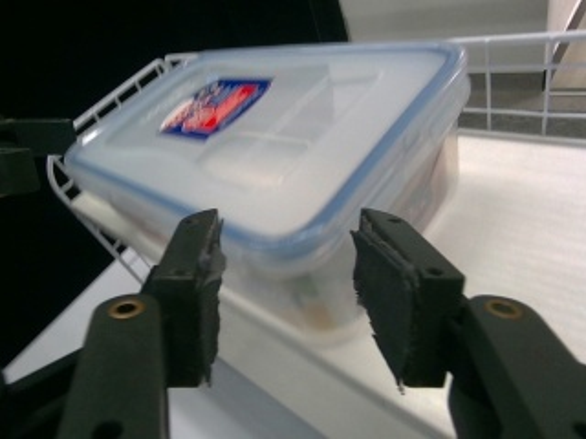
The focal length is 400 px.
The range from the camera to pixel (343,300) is 15.0 centimetres.
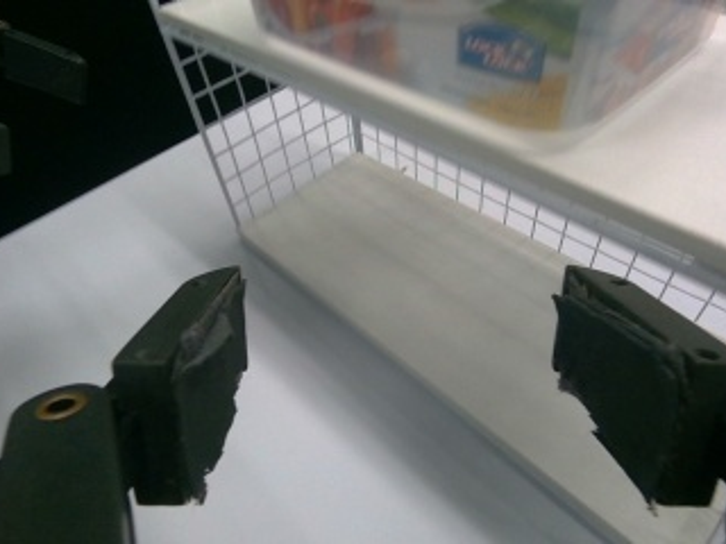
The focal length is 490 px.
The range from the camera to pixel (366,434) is 31.8 centimetres.
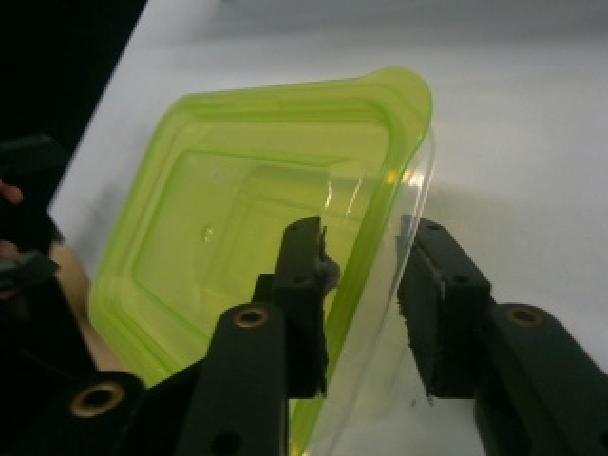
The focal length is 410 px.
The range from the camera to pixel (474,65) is 15.0 centimetres.
